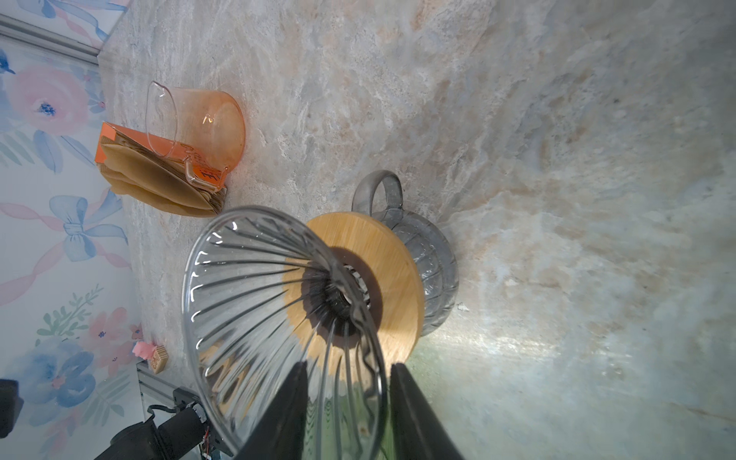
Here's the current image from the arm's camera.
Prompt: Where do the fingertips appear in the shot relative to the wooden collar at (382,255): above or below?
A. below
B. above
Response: A.

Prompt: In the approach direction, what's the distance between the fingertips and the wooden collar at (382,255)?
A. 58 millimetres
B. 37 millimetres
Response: A.

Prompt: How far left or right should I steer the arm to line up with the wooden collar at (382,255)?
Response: Right by 20 millimetres.

